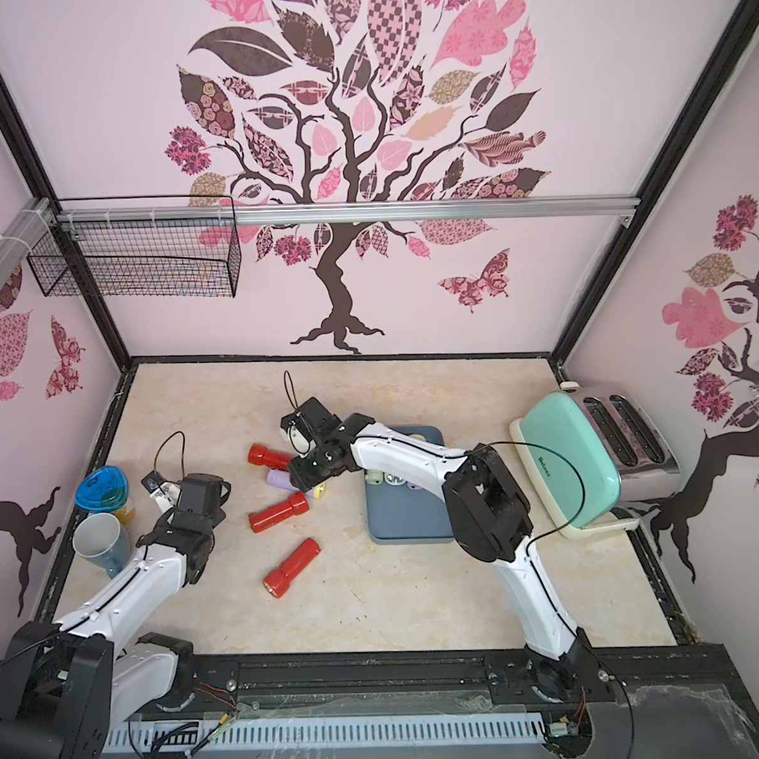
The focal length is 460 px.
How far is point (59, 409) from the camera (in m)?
0.985
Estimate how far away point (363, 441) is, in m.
0.696
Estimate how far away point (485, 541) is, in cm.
56.3
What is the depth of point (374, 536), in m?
0.877
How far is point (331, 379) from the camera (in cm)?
120.7
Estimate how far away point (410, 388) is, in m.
1.174
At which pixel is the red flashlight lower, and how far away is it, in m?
(276, 585), 0.822 m
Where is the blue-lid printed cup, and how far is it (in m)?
(104, 488), 0.879 m
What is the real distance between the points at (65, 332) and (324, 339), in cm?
61.5
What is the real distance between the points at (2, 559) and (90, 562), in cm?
16.5
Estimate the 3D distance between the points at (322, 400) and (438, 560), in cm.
45.9
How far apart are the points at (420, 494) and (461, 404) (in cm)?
29.6
